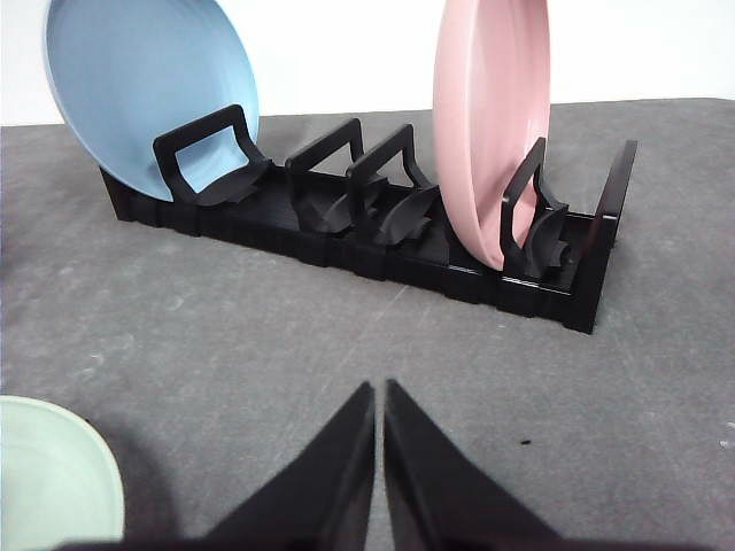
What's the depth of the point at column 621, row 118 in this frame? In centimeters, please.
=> roughly 63.0 centimeters
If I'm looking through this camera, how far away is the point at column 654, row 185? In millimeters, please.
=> roughly 475 millimeters
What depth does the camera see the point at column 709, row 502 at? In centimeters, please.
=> roughly 22.1 centimeters
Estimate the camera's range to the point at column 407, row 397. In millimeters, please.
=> roughly 116 millimeters
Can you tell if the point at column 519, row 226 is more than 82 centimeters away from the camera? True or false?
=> false
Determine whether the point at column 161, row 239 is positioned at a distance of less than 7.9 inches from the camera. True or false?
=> false
